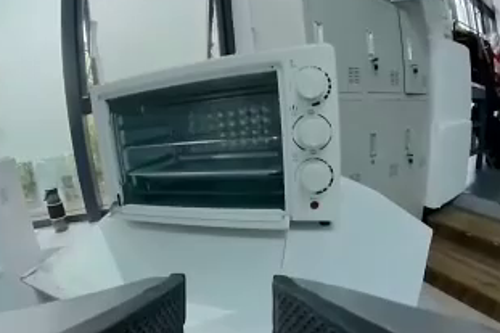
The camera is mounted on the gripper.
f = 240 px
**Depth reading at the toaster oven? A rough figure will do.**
around 61 cm

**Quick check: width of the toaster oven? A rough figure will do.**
around 25 cm

